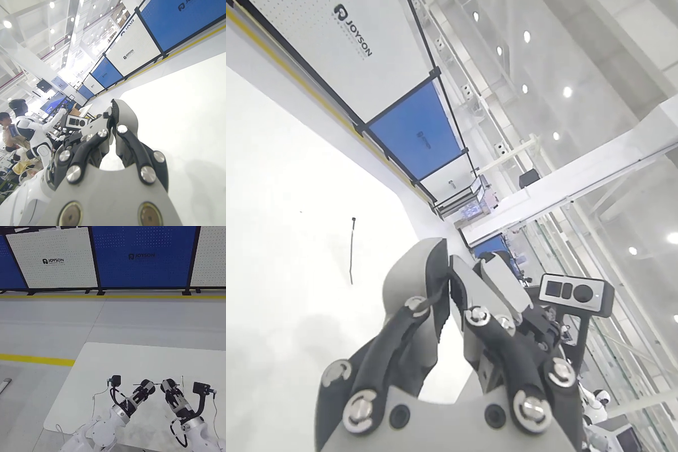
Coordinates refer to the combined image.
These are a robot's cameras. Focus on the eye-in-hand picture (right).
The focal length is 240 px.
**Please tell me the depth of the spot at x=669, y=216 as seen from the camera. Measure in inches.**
121.9 inches

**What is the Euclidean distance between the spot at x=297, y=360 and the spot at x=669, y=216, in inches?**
166.0 inches

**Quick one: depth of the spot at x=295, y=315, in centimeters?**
22.5 centimeters

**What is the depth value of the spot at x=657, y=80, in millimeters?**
2571 millimeters

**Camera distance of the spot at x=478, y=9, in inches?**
207.1 inches

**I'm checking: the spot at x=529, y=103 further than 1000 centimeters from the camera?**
No

